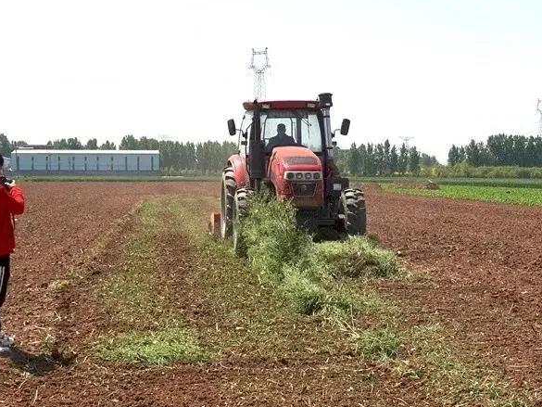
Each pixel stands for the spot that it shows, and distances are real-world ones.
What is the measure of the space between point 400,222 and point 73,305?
13.6 metres

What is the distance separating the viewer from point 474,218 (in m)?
23.7

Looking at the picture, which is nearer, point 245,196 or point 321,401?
point 321,401

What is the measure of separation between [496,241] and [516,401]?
37.1 ft

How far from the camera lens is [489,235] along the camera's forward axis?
17.9 m

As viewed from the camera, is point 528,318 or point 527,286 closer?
point 528,318

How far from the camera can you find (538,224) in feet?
70.3

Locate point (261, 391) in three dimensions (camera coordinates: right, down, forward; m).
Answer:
(-0.08, 1.47, 5.73)

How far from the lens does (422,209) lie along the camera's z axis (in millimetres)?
28929

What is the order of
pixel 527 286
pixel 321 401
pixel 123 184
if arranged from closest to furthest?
1. pixel 321 401
2. pixel 527 286
3. pixel 123 184

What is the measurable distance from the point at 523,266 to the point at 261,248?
190 inches

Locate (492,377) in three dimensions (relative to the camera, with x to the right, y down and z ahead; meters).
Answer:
(1.82, 1.43, 6.16)

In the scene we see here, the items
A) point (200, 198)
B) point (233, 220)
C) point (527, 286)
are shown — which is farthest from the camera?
point (200, 198)

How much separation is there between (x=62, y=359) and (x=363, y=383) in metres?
2.69

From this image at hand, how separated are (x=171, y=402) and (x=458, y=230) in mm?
14746

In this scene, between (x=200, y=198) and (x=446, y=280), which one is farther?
(x=200, y=198)

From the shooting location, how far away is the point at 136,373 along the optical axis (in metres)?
6.13

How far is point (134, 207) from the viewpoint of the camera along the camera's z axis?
92.7 feet

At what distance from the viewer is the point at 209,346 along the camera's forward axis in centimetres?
697

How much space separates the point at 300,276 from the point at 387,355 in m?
3.02

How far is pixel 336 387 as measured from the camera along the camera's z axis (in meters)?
5.86

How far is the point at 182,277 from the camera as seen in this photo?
416 inches

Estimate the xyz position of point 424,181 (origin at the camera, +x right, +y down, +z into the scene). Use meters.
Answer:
(11.97, -1.77, 57.12)
